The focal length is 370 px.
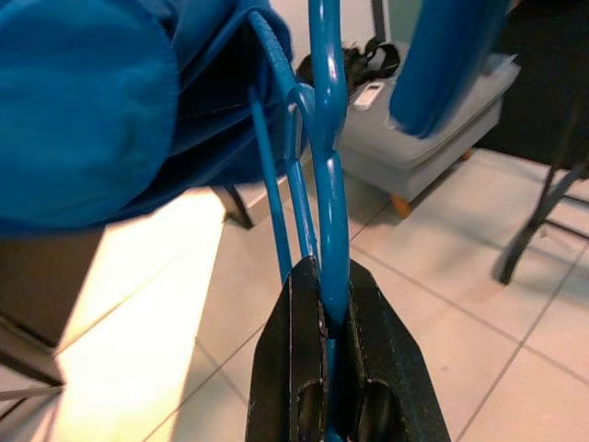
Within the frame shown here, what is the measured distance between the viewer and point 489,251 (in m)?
1.00

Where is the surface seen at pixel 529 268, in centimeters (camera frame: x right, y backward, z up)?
(60.2, -94.7, -13.7)

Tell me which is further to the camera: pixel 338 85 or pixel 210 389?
pixel 210 389

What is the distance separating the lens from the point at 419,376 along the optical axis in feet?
0.22

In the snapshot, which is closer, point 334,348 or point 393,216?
point 334,348

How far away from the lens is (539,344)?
0.84 meters

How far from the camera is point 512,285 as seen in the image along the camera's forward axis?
93.3 centimetres

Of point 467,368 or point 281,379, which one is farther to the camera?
point 467,368

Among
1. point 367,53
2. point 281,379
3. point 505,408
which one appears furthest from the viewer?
point 367,53

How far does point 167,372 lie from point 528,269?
3.296 feet

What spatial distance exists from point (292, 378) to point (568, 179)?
1081mm

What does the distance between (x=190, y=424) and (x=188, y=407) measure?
0.04 meters

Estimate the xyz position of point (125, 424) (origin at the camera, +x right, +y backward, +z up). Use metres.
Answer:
(-0.441, -0.968, -0.547)

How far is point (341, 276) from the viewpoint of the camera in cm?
7.8

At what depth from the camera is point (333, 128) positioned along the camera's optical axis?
80 millimetres

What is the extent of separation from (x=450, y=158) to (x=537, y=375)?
56.7 cm

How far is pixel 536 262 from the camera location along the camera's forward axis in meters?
0.95

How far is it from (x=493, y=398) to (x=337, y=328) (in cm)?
91.9

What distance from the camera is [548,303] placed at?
0.89m

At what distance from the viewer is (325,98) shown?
0.255 ft

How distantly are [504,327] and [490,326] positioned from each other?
0.03 meters

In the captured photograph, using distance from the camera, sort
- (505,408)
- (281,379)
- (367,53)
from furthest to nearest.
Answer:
(367,53) > (505,408) > (281,379)

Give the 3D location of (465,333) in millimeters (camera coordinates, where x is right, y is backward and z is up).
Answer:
(412, -894, -287)
